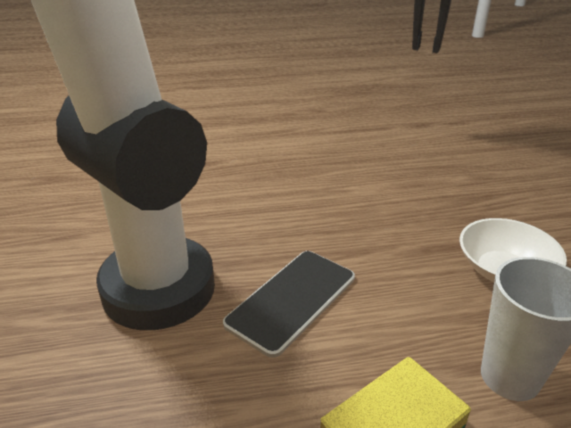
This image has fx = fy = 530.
The cup at (524, 332) nearer to the lens than the bowl at (506, 244)?
yes
Give me the difference in range between the phone at (288, 303) and pixel (525, 397), the first being farther.
Roughly 0.090 m farther from the camera.
Pixel (279, 297) is it farther from camera than pixel (62, 118)?
yes
